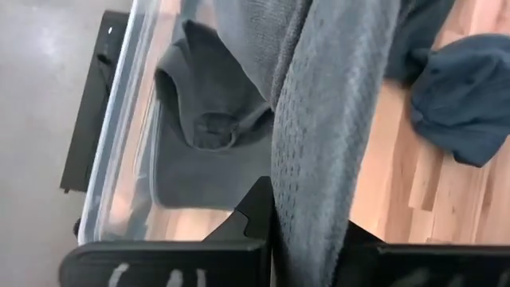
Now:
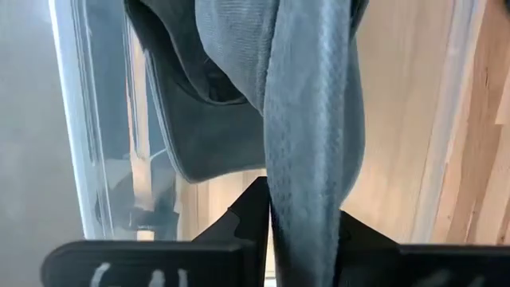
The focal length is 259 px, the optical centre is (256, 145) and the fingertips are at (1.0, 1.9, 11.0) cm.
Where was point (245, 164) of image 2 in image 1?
[216, 203]
